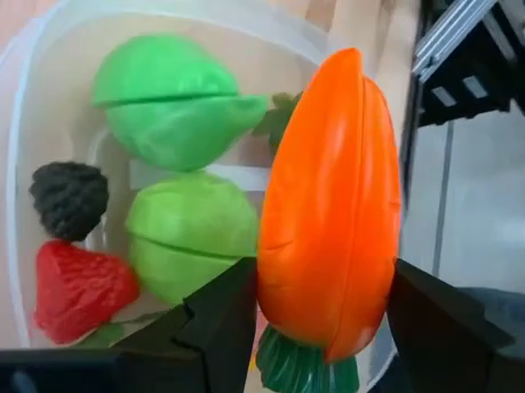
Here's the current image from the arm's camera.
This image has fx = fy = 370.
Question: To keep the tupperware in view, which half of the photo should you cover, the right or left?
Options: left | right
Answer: right

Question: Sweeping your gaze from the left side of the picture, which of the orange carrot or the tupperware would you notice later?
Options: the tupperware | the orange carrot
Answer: the orange carrot

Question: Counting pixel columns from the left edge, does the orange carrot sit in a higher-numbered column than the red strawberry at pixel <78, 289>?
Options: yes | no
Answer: yes

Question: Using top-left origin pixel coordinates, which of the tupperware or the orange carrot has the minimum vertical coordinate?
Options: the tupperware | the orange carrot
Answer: the tupperware

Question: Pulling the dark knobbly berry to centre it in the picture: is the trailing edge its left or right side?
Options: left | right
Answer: left

